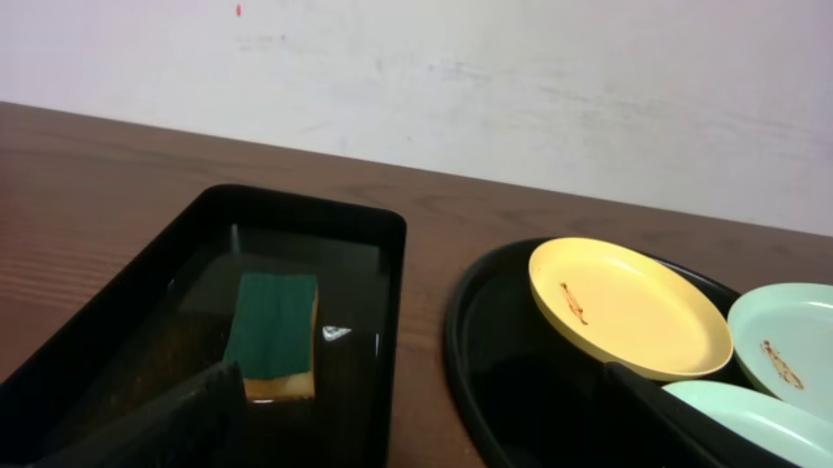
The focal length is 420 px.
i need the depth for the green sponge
27.8 cm

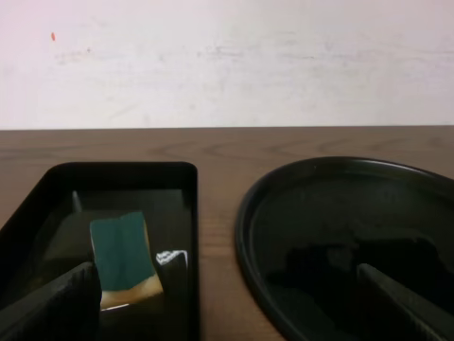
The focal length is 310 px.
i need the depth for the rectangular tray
41.1 cm

